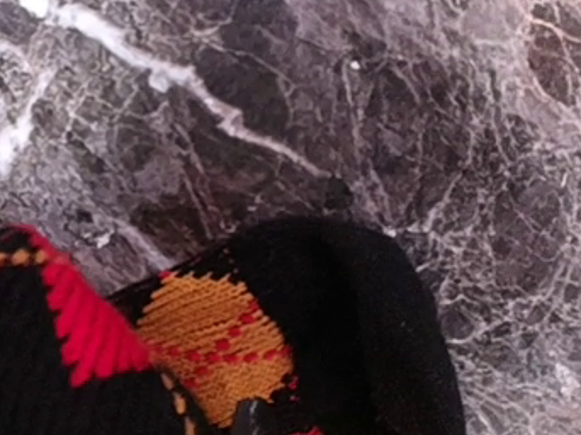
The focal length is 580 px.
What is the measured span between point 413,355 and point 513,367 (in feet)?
0.113

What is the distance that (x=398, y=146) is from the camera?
0.111m

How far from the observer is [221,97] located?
114mm

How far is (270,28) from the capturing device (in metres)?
0.111

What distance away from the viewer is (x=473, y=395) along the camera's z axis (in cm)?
11.7

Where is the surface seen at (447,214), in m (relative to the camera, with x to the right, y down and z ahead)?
(0.031, 0.000, 0.112)

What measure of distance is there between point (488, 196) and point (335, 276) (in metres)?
0.036

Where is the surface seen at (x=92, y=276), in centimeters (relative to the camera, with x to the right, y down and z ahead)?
(-4.3, 1.3, 12.2)

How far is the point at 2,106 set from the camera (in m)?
0.119

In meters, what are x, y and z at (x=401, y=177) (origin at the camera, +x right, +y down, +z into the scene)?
(0.022, -0.008, 0.112)

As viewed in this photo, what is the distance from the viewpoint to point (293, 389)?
0.345 feet

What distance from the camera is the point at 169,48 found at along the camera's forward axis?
0.113 m

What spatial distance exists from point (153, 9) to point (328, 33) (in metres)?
0.036

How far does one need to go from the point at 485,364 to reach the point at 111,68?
0.100 meters

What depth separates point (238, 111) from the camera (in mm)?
114

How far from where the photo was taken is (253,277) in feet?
0.338

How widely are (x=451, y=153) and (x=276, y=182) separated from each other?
3.5 cm
